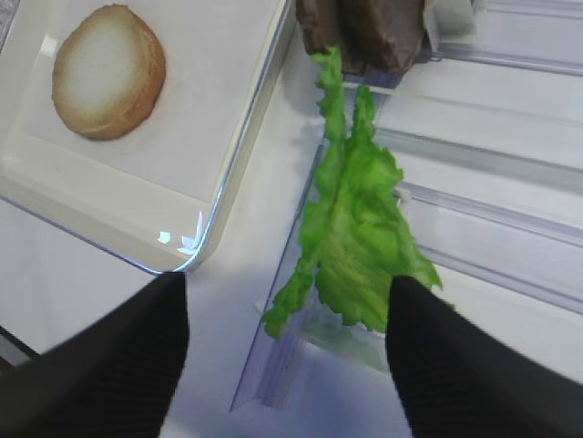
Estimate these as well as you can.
Input: Must the end effector translate rightward to align with the lettuce? Format: JSON
Output: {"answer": true}
Input: From the camera, how far is the lettuce? Use cm. Format: JSON
Output: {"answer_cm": 16}
